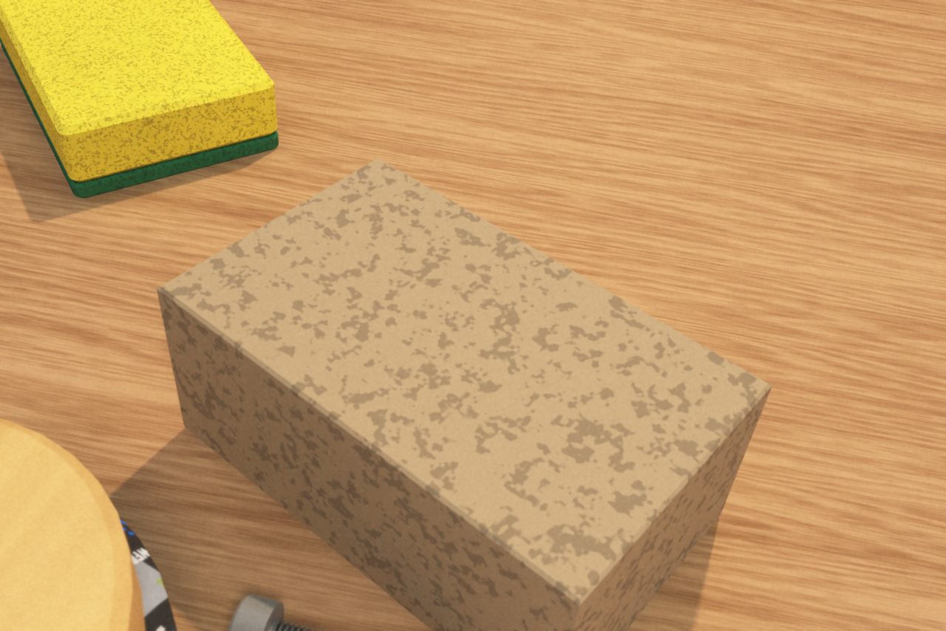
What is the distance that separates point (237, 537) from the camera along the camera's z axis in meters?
0.254

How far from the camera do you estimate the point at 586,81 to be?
16.56 inches

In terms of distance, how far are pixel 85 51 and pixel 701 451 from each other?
26.3cm

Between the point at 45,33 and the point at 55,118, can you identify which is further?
the point at 45,33

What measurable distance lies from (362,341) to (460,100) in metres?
0.195

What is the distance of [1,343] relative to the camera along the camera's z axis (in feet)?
0.968

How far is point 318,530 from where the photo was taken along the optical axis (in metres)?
0.253

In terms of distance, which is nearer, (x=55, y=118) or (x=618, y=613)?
(x=618, y=613)

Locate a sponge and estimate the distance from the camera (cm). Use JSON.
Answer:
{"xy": [137, 87], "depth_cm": 34.5}

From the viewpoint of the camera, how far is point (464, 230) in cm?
26.4

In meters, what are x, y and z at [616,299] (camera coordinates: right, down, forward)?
(0.035, -0.004, 0.249)

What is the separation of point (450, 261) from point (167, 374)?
94 millimetres

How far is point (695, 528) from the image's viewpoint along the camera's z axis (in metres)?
0.248

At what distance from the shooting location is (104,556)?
141mm

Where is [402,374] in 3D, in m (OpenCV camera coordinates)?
(-0.016, 0.013, 0.226)

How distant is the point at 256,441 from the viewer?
9.82 inches

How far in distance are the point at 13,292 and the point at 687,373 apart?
205mm
